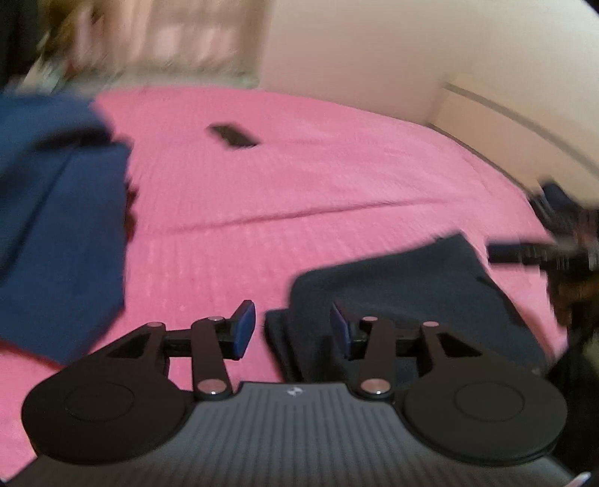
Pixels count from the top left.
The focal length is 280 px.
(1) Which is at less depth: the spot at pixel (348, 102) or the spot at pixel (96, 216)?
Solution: The spot at pixel (96, 216) is the nearer one.
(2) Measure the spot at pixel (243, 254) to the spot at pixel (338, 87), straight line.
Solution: 129.1 centimetres or so.
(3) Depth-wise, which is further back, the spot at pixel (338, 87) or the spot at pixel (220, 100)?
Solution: The farther one is the spot at pixel (338, 87).
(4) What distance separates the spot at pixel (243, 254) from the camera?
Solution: 29.4 centimetres.
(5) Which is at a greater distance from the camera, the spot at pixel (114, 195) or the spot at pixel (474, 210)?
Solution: The spot at pixel (474, 210) sits farther back.
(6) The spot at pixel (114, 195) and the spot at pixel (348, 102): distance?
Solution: The distance is about 136.8 centimetres.
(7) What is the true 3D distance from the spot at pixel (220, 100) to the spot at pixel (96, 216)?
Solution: Around 80.5 centimetres.
